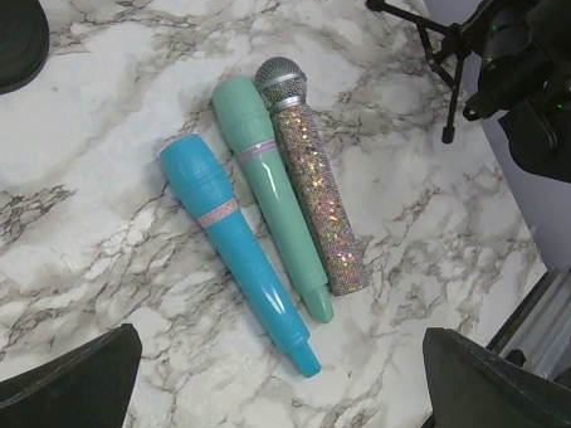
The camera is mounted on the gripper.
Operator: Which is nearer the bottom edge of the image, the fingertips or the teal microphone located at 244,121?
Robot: The fingertips.
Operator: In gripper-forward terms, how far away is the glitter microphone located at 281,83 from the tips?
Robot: 34.3 cm.
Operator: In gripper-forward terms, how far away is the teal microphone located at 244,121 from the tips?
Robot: 29.7 cm.
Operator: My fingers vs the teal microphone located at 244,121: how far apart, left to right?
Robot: Left 4.6 cm.
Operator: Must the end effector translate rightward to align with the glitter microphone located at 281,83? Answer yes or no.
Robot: No.
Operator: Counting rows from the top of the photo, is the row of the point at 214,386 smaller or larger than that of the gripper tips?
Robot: Larger.
